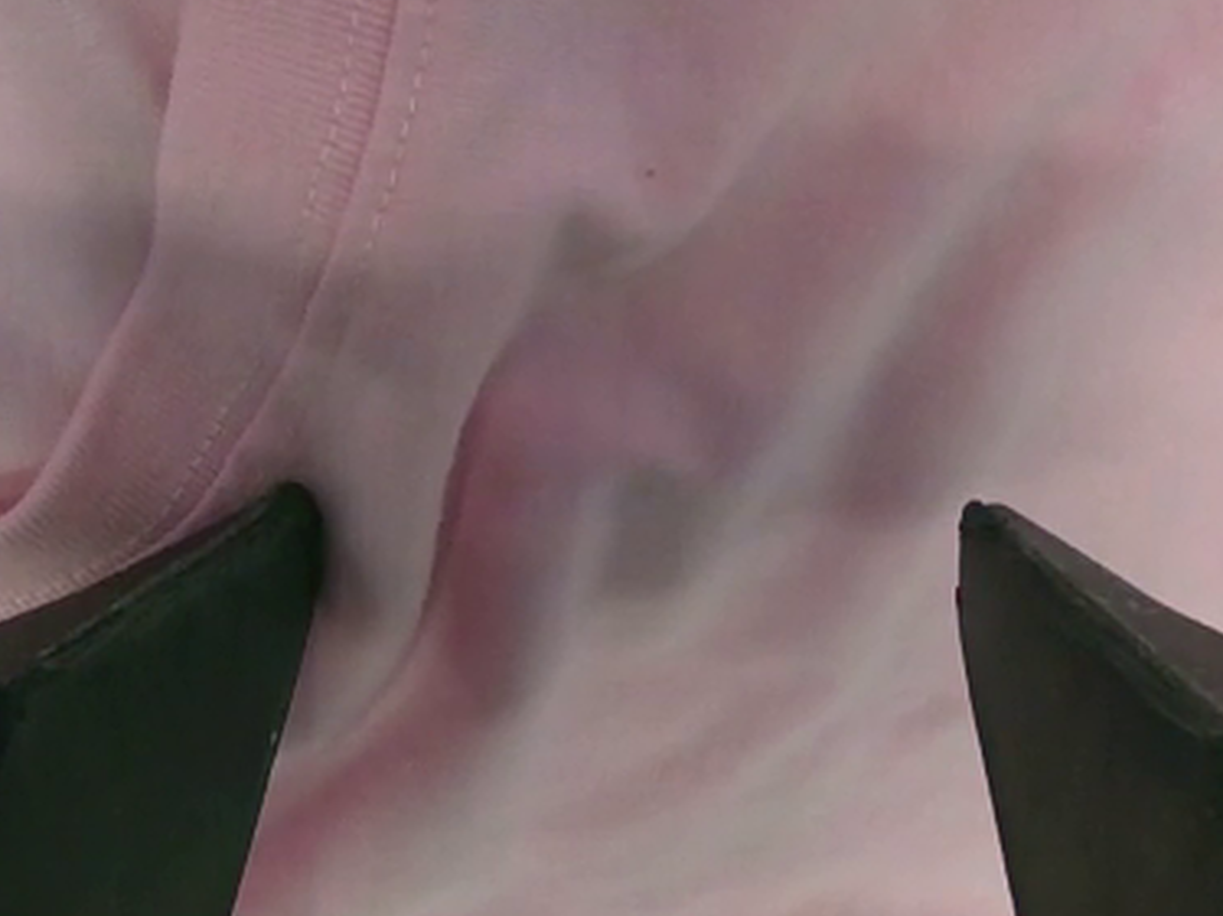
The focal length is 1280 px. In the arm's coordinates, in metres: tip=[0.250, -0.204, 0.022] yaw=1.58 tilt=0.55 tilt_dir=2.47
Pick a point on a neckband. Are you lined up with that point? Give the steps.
Neckband: at (308, 8)
Where the gripper would land: (590, 466)
Offset right in the image ≈ -0.027 m
Offset up in the image ≈ 0.058 m
Image right, in the arm's axes = (cos(yaw), sin(yaw)) = (cos(1.58), sin(1.58)) = (-0.009, 1.000)
Image up, in the arm's axes = (-sin(yaw), cos(yaw)) = (-1.000, -0.009)
Move = offset right × image right + offset up × image up = -0.027 × (-0.009, 1.000) + 0.058 × (-1.000, -0.009) = (-0.058, -0.028) m
Goal = tip + move = (0.250, -0.204) + (-0.058, -0.028) = (0.192, -0.232) m
Length of the move = √((-0.058)² + (-0.028)²) = 0.064 m
Lined up (within 0.02 m)? 0.064 ≥ 0.02, so no
